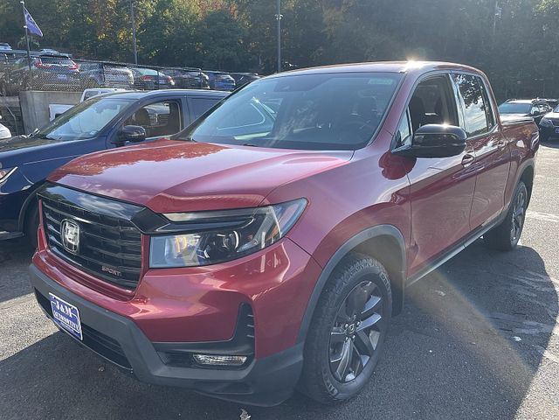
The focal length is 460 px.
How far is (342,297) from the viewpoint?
2.32 meters

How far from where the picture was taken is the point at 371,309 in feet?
8.70

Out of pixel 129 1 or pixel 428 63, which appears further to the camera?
pixel 129 1

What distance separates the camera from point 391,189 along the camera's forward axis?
263 cm

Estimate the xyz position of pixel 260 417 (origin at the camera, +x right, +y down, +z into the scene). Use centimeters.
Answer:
(-10, 111, 243)

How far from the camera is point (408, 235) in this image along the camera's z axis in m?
2.83

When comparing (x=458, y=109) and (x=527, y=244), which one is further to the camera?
(x=527, y=244)

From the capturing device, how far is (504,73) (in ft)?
116

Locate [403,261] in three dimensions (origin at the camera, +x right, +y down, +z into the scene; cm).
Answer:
(76, 32, 282)

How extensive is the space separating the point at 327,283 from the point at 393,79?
1607 millimetres

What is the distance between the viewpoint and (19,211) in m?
4.42

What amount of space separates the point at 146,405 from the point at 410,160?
2108 millimetres

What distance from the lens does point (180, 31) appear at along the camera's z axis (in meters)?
43.5

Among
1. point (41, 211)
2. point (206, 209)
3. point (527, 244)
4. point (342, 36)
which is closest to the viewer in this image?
point (206, 209)

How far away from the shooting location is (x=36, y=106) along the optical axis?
16.3m

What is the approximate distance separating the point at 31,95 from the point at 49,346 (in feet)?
51.3

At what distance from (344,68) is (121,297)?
2384 mm

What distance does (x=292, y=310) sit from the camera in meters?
2.04

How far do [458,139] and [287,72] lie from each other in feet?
5.91

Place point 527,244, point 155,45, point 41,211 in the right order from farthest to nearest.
point 155,45, point 527,244, point 41,211

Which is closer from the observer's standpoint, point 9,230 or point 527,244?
point 9,230

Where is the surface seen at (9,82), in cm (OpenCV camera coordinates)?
(-967, -454, 1630)

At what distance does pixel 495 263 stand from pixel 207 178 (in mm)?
3744
